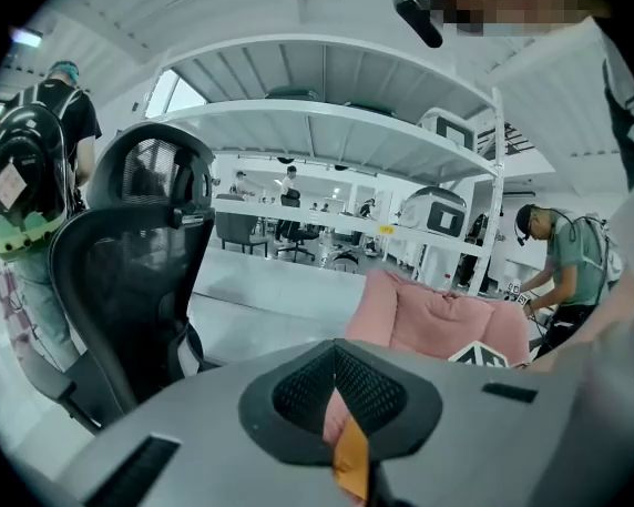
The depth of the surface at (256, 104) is 20 inches.
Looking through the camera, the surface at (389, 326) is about 20 inches away.
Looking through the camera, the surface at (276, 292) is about 31 inches away.
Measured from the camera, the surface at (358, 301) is 32 inches away.
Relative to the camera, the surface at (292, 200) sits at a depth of 108 inches.
